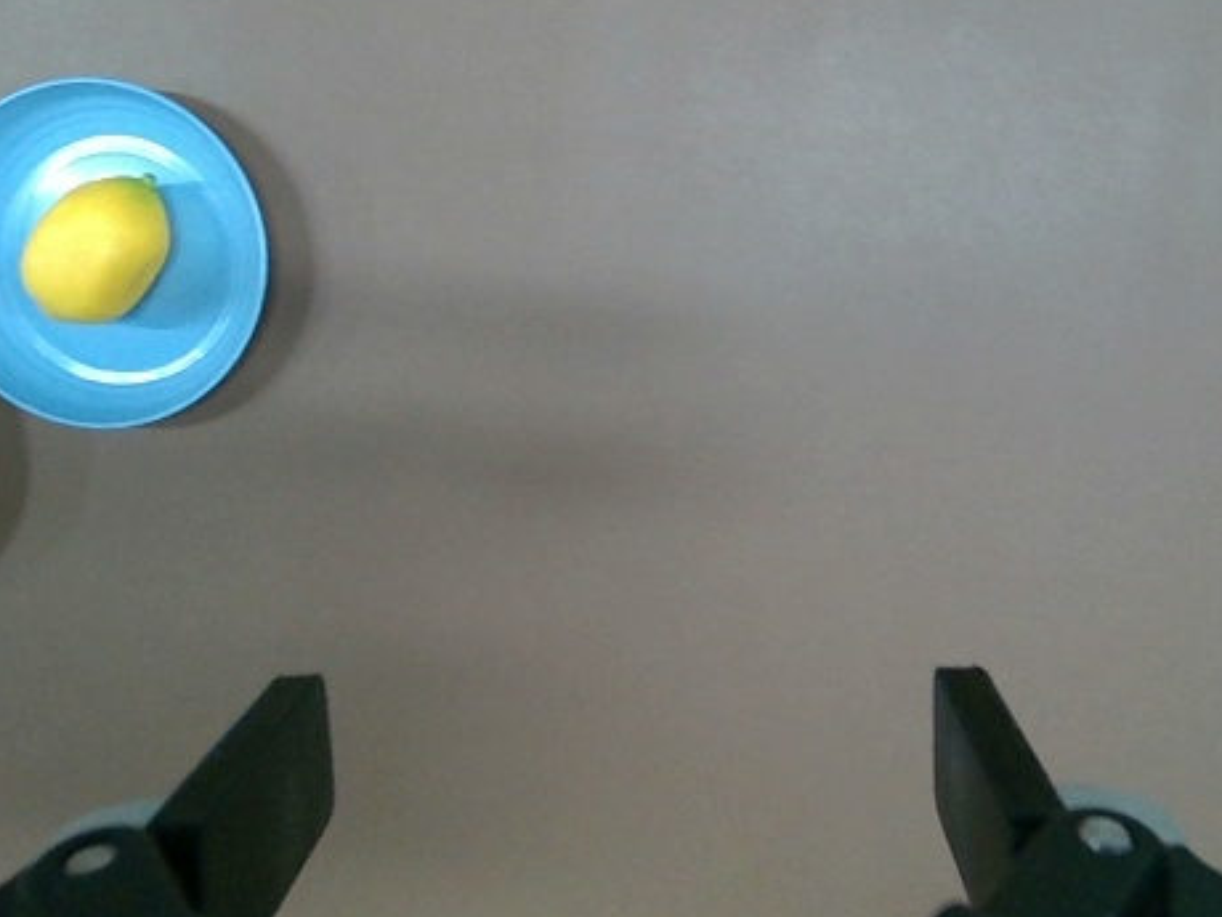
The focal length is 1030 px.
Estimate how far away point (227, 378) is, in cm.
60.2
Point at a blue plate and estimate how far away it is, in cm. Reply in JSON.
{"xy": [179, 365], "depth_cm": 59.0}
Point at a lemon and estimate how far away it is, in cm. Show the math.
Pixel: (99, 245)
Endpoints: (96, 182), (96, 322)
Apparent span = 322 - 182 = 140 px
Physical span ~ 7.6 cm
Distance = focal length * physical span / apparent span = 1030 * 7.6 / 140 = 55.9 cm
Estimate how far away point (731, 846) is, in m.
0.617
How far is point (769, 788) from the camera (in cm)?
61.3
